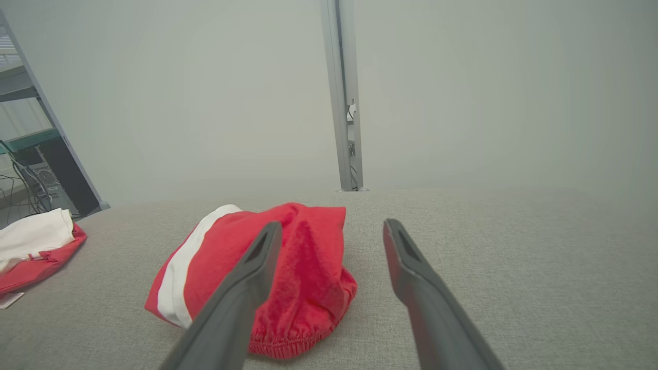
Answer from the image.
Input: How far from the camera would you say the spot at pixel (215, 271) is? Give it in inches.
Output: 7.7 in
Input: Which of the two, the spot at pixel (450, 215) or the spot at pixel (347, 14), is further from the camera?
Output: The spot at pixel (347, 14)
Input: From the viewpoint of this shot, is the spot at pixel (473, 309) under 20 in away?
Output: Yes
